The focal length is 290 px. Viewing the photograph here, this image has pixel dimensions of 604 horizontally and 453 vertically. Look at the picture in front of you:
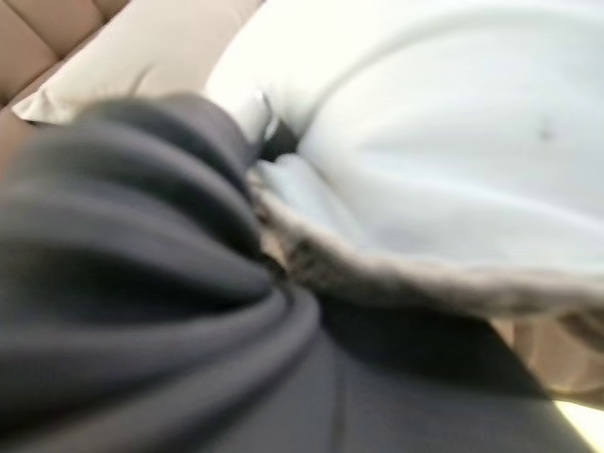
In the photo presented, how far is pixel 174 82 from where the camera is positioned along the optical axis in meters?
0.49

